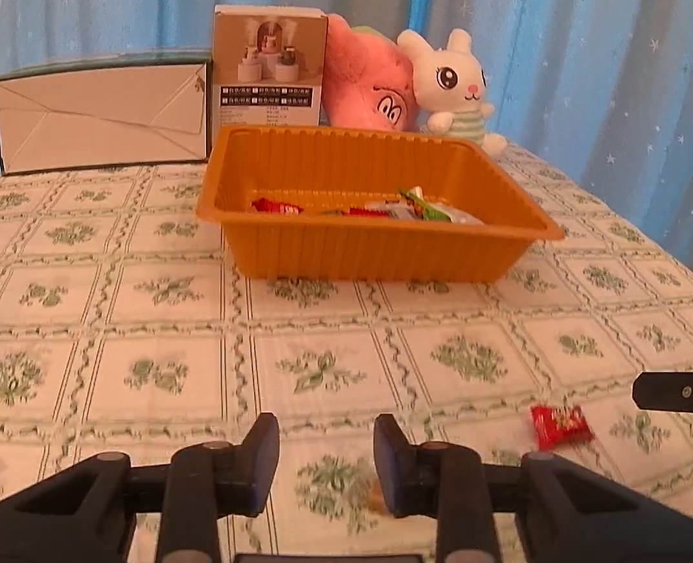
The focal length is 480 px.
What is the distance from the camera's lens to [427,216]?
43.8 centimetres

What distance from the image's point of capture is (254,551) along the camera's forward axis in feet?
0.632

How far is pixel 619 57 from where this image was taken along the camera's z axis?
0.777m

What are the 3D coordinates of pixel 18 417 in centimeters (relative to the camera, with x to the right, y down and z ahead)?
(-19.1, 7.7, 22.7)

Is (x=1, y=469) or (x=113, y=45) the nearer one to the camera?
(x=1, y=469)

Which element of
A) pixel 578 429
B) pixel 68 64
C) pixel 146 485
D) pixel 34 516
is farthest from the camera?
pixel 68 64

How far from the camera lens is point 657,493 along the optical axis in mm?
231

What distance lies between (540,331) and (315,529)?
236mm

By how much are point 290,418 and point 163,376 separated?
0.083 meters

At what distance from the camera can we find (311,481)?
0.229 m

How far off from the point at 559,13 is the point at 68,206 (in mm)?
868

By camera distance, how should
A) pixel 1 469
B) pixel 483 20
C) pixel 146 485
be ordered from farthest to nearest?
1. pixel 483 20
2. pixel 1 469
3. pixel 146 485

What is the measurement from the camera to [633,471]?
9.66 inches

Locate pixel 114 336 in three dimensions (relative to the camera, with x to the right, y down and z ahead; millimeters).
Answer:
(-155, 36, 296)

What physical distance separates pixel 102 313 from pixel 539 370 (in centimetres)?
31.2

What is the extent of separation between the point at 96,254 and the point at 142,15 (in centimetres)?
62.8

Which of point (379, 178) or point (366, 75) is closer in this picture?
point (379, 178)

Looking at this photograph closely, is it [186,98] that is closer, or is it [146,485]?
[146,485]

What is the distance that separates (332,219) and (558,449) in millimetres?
205

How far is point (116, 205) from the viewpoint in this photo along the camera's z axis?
0.443 metres

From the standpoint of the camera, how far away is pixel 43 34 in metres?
0.734

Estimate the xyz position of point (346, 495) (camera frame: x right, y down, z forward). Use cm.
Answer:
(0.0, 10.6, 22.5)

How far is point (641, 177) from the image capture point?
2.831ft
